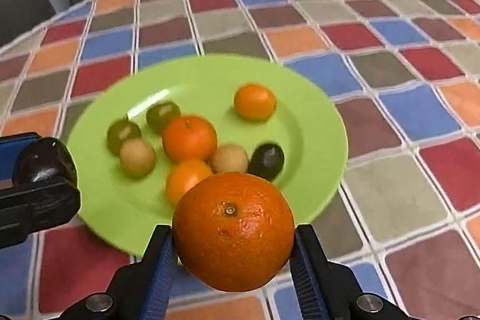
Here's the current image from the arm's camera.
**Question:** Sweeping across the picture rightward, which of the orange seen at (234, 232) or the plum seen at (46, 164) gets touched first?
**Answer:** the plum

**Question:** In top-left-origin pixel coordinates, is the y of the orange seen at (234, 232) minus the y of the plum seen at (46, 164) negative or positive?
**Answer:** positive

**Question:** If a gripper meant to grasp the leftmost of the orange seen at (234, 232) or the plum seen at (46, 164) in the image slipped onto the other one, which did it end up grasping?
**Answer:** the orange

